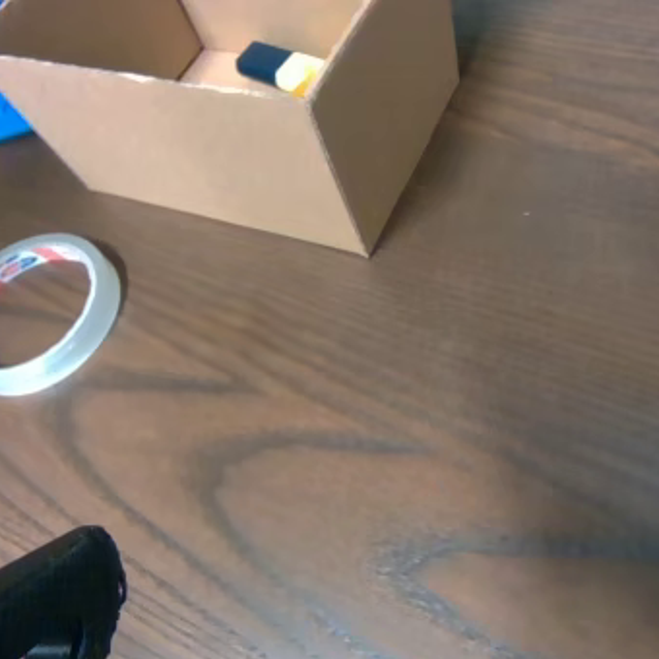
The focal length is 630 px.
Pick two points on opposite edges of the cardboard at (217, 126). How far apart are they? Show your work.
Actual size ≈ 20.8 cm
Endpoints: (33, 126), (433, 126)
Size in the image = 433 − 33 = 400 px
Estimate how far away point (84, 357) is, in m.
0.318
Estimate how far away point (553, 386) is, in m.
0.273
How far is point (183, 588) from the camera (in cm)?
25.7
